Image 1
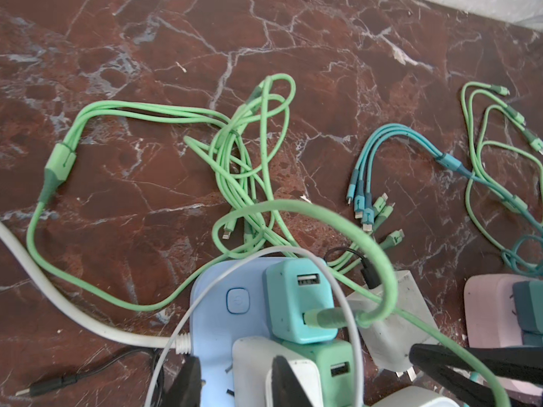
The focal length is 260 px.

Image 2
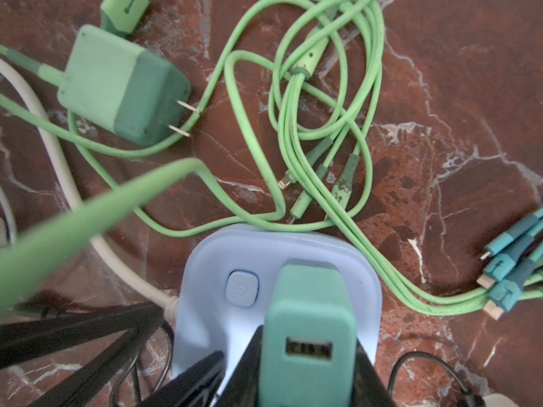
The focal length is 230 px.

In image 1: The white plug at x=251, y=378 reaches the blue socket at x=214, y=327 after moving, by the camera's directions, 2.2 centimeters left, 0.9 centimeters up and 3.8 centimeters forward.
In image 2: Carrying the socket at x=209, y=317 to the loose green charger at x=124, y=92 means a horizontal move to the left in the frame.
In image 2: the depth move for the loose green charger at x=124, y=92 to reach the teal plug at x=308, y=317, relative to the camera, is closer
